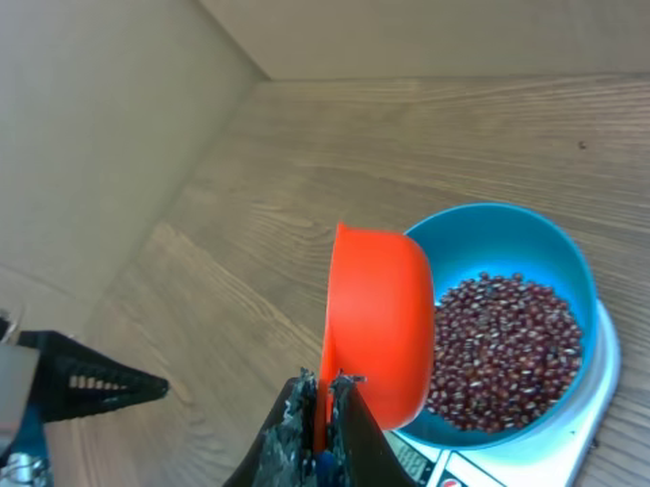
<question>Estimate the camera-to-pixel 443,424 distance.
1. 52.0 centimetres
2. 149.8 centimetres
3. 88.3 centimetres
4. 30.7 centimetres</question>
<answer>4.</answer>
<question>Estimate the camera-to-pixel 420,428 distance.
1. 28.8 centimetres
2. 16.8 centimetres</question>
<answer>1.</answer>
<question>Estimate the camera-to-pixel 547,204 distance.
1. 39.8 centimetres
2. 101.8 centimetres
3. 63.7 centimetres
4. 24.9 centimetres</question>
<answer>1.</answer>
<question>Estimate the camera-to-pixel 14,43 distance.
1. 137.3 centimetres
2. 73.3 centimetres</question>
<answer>2.</answer>
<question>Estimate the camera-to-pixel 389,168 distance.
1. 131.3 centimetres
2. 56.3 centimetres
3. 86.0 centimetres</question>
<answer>2.</answer>
